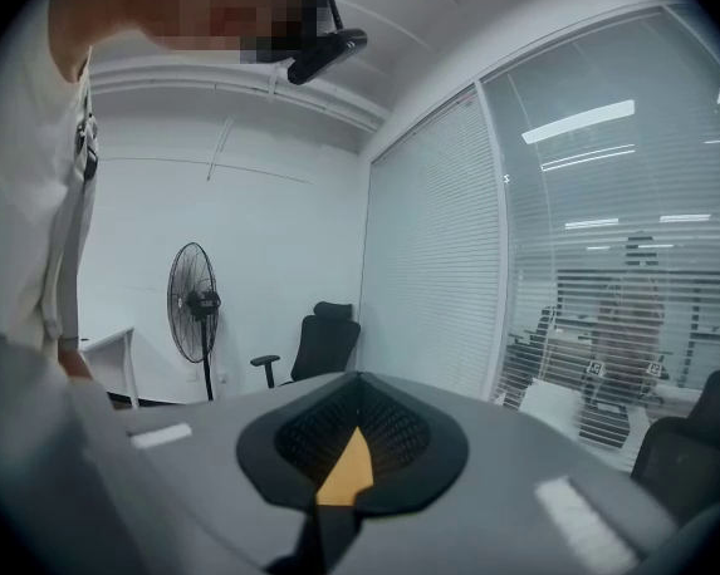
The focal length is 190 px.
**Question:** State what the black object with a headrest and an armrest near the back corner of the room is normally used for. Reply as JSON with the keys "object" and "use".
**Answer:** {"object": "office chair", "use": "sitting on, usually at a desk"}

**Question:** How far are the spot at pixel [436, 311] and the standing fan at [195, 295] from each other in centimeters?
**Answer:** 144.2

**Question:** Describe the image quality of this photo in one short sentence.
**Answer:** The photo is somewhat soft, with wide-angle distortion and dark corners.

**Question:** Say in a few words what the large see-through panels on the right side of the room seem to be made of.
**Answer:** Clear glass

